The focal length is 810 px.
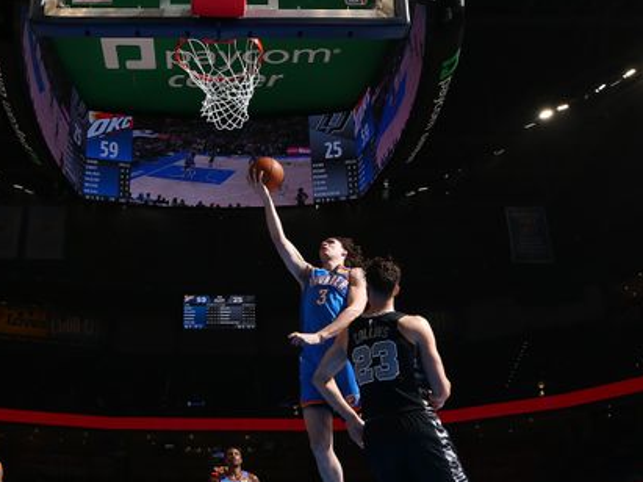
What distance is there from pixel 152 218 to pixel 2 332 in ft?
25.1

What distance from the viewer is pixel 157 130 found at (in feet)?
45.5

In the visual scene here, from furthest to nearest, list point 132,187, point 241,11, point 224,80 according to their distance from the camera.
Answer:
1. point 132,187
2. point 224,80
3. point 241,11

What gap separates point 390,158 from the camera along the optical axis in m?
12.7

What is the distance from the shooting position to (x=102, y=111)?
13.0 metres

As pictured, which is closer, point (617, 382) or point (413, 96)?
point (413, 96)

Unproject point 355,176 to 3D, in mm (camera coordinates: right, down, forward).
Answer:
(543, -1092, 13886)

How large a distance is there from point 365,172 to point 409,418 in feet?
29.9

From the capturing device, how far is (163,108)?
12775 mm

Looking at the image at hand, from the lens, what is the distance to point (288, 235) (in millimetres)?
28507

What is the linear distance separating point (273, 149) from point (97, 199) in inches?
124

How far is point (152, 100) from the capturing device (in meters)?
12.5

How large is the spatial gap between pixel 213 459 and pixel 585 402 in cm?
1400

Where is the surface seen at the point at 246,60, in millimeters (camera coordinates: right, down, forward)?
(-1017, -2418, 10868)

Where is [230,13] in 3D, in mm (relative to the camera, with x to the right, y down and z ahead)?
(-717, -1784, 6352)

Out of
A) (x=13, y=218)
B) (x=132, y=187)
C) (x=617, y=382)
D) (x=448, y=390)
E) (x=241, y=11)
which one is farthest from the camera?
(x=617, y=382)

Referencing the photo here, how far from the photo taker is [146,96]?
40.6 feet

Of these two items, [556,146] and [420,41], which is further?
[556,146]

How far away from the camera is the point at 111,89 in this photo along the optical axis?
12.2 meters

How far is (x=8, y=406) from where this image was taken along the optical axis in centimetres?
2966

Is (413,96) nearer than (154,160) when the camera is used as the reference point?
Yes

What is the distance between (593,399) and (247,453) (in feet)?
43.5

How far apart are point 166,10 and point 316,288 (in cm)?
250
